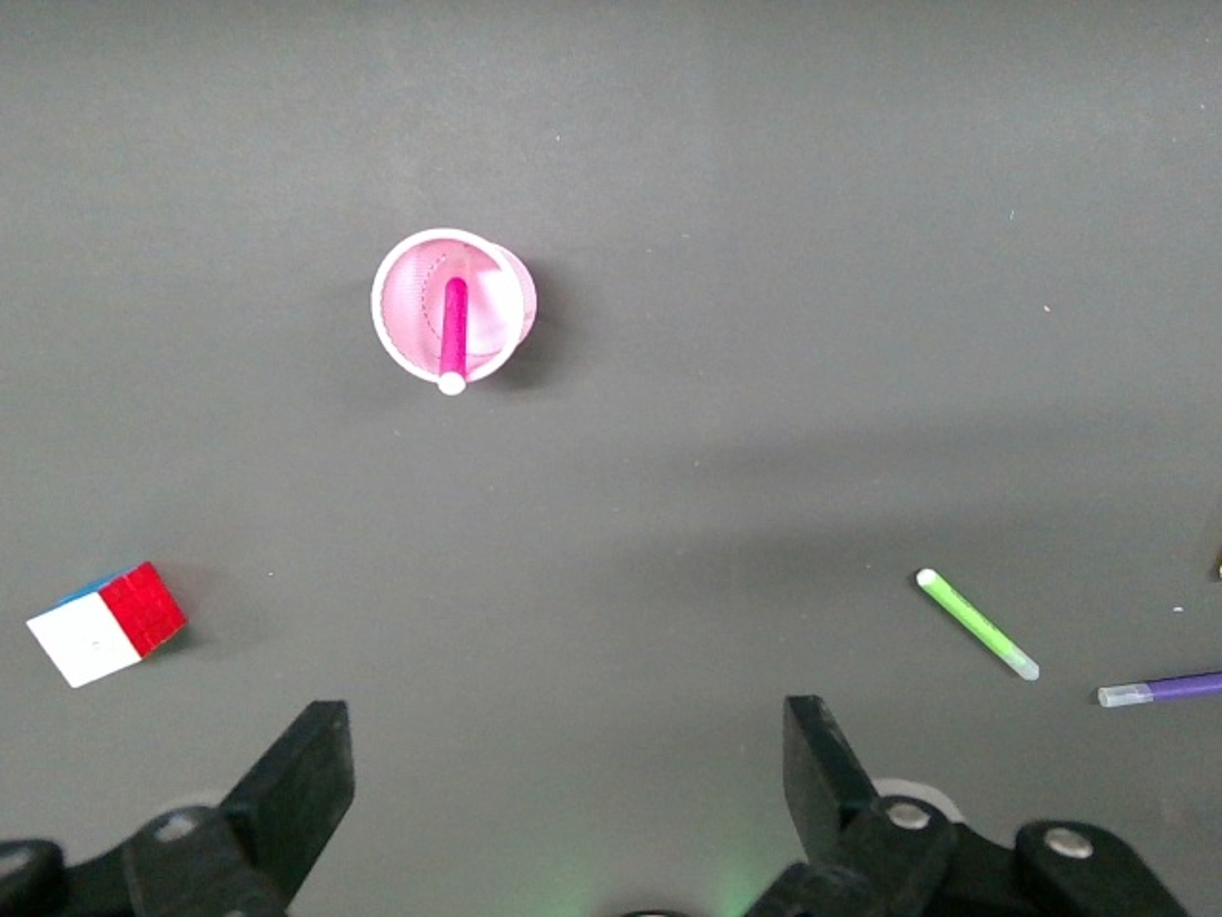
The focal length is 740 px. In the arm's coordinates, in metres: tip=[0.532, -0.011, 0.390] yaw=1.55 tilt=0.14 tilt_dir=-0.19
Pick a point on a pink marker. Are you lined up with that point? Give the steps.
Pink marker: at (451, 373)
Spot straight below the gripper: (615, 429)
Error right in the image ≈ -0.090 m
Error up in the image ≈ 0.056 m
Image right, in the arm's axes = (cos(yaw), sin(yaw)) = (cos(1.55), sin(1.55)) = (0.021, 1.000)
Image up, in the arm's axes = (-sin(yaw), cos(yaw)) = (-1.000, 0.021)
Move = error right · image right + error up · image up = -0.090 · (0.021, 1.000) + 0.056 · (-1.000, 0.021) = (-0.058, -0.089) m
New position = tip + move = (0.532, -0.011) + (-0.058, -0.089) = (0.474, -0.100) m
Length of the move = √((-0.058)² + (-0.089)²) = 0.106 m
Lined up (within 0.02 m)? 0.106 ≥ 0.02, so no
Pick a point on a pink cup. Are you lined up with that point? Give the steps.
Pink cup: at (417, 268)
Spot straight below the gripper: (615, 429)
Error right in the image ≈ -0.123 m
Error up in the image ≈ 0.117 m
Image right, in the arm's axes = (cos(yaw), sin(yaw)) = (cos(1.55), sin(1.55)) = (0.021, 1.000)
Image up, in the arm's axes = (-sin(yaw), cos(yaw)) = (-1.000, 0.021)
Move = error right · image right + error up · image up = -0.123 · (0.021, 1.000) + 0.117 · (-1.000, 0.021) = (-0.120, -0.121) m
New position = tip + move = (0.532, -0.011) + (-0.120, -0.121) = (0.412, -0.132) m
Length of the move = √((-0.120)² + (-0.121)²) = 0.170 m
Lined up (within 0.02 m)? 0.170 ≥ 0.02, so no
